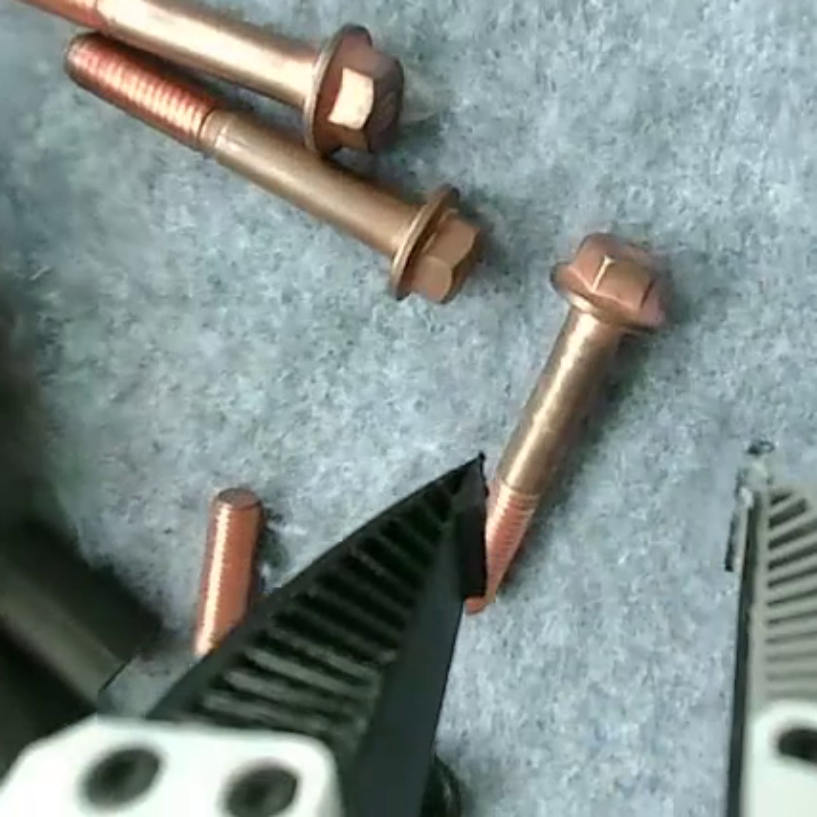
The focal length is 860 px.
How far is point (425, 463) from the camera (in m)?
0.16
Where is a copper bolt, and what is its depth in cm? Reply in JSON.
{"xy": [431, 243], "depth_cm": 13.7}
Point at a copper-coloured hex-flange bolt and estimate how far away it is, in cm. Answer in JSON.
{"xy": [345, 88], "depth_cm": 13.1}
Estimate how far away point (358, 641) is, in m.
0.09
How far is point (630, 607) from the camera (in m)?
0.17
